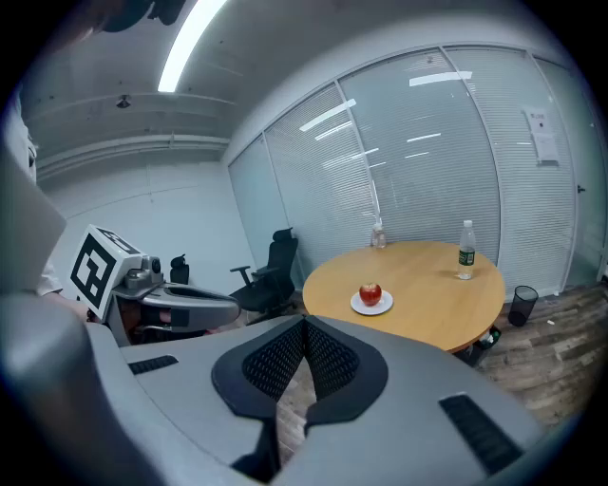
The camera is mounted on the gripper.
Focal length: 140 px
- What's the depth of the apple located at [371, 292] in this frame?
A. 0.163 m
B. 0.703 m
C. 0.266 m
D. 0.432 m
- D
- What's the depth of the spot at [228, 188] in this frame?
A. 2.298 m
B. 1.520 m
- A
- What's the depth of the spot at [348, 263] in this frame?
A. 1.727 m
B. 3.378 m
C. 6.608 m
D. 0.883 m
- D
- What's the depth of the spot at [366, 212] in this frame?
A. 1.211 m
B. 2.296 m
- A
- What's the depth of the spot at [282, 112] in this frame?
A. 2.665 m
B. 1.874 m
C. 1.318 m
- C
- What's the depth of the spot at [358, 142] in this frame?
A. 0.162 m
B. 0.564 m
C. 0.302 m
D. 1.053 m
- D
